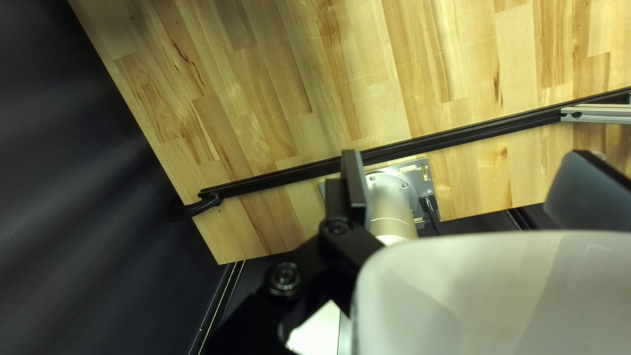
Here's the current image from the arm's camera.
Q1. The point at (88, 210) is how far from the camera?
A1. Approximately 565 mm

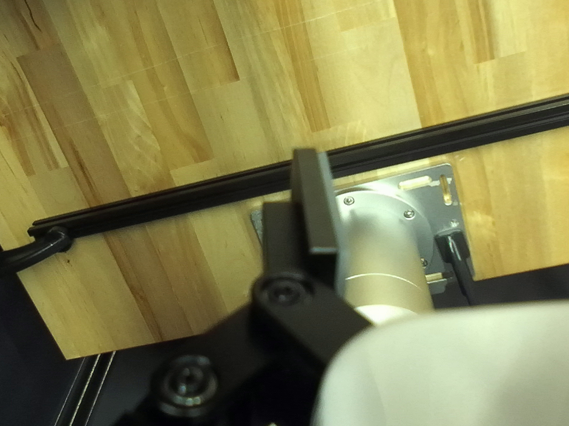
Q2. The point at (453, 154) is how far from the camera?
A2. Approximately 564 mm

